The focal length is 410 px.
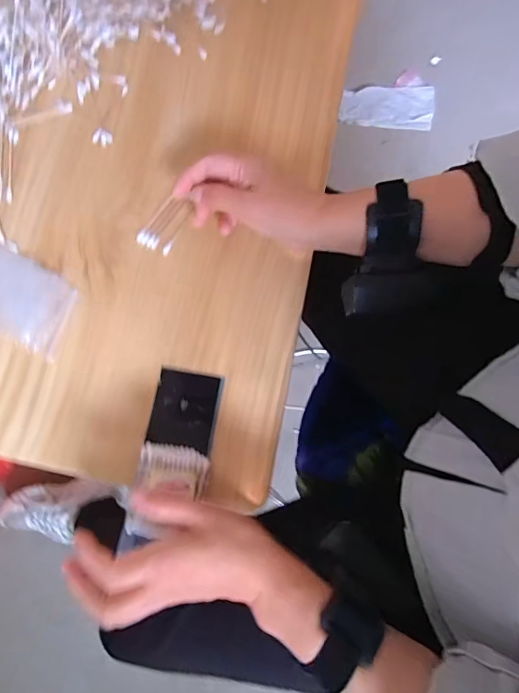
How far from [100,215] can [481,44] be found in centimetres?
133.8

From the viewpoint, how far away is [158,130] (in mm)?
406

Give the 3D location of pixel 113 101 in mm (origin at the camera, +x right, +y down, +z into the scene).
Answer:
(-153, -250, 404)

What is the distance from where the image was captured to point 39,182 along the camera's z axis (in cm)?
37.7

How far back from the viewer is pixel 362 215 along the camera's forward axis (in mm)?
322

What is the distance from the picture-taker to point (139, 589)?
0.848 feet

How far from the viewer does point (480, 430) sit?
0.32 m

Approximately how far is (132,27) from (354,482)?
1.762ft

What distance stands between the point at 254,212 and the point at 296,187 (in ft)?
0.12

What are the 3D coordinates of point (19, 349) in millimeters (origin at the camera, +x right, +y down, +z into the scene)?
(-224, 3, 348)

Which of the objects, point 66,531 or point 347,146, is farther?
point 347,146

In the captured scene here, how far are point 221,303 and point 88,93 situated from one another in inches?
10.05

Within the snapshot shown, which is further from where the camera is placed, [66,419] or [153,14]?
[153,14]

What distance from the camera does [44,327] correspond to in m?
0.35

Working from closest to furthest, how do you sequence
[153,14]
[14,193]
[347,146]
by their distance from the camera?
[14,193], [153,14], [347,146]

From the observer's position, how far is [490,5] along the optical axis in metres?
1.20

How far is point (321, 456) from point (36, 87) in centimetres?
49.6

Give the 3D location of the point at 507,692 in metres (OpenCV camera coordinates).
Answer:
(0.130, 0.188, 0.245)

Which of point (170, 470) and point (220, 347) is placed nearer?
point (170, 470)

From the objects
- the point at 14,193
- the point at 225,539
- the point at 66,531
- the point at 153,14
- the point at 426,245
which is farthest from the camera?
the point at 66,531

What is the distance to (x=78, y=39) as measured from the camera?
39.0 centimetres

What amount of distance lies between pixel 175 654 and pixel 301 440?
25.7cm

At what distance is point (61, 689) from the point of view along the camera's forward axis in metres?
1.12
